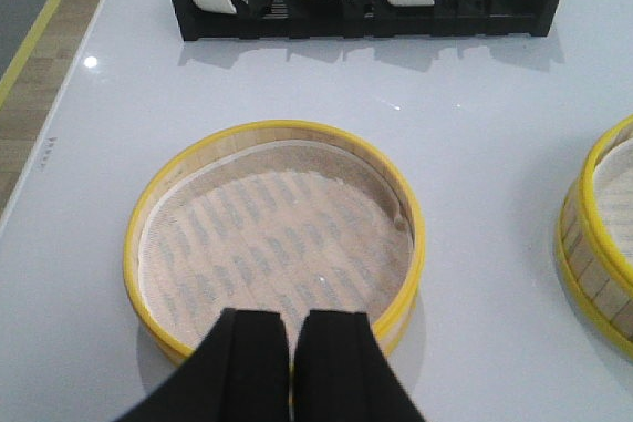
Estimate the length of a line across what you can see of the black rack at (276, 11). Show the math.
Real span: about 40.0 cm
Opposite edges: (176, 13), (553, 13)
Span in the image = 553 - 176 = 377 px
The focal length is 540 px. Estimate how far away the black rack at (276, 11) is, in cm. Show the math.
Distance = focal length * real span / span in the image = 540 * 40.0 / 377 = 57.3 cm
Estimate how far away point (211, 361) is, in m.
0.09
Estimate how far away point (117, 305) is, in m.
0.45
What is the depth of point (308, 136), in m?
0.46
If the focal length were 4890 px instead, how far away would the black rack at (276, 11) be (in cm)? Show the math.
Distance = focal length * real span / span in the image = 4890 * 40.0 / 377 = 518.8 cm
